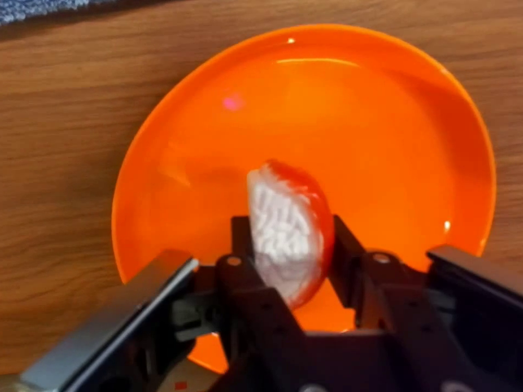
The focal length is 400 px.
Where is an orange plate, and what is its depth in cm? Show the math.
Position in the image: (323, 97)
Edge pixels: (126, 157), (489, 142)
Span in pixels = √((489 − 126)² + (157 − 142)²) = 363 px
Actual span ≈ 16.6 cm
Depth = focal length × actual span / span in pixels = 400 × 16.6 / 363 = 18.3 cm
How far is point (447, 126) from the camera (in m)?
0.192
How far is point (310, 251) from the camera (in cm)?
14.5
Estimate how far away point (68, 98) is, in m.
0.185
